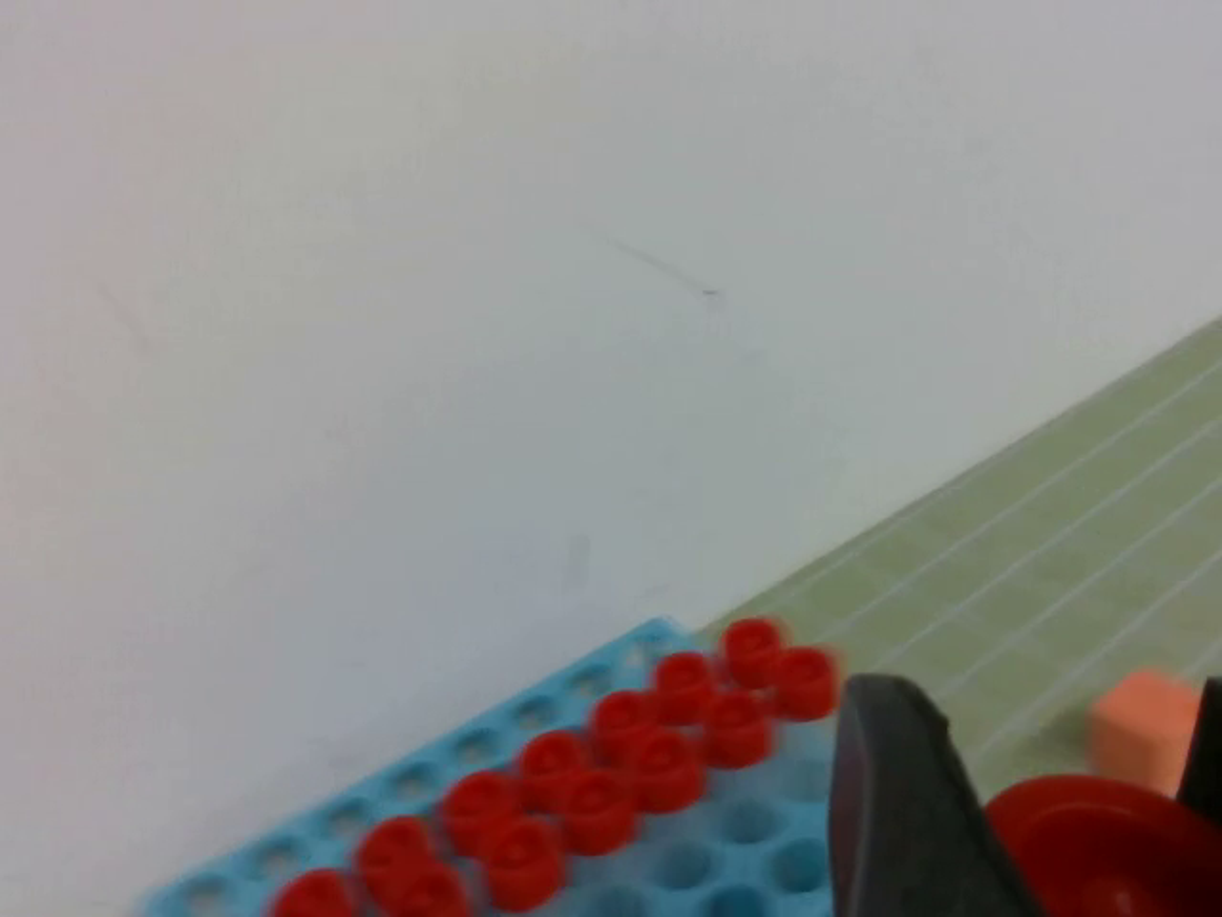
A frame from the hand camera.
[request] What's the minimum gripper opening that fits around the red-capped test tube seen at (x=600, y=807)? I need it in centimetres. Tell me briefly.
[reply] About 2.6 centimeters.
[request] Can you estimate how long the red-capped test tube seen at (x=600, y=807) is? I need it in centimetres. Tell me briefly.
[reply] Around 3.9 centimeters, longest side.
[request] Depth reading at the red-capped test tube seen at (x=600, y=807)? I need it in centimetres. Answer in a sentence.
[reply] It's about 43.0 centimeters away.
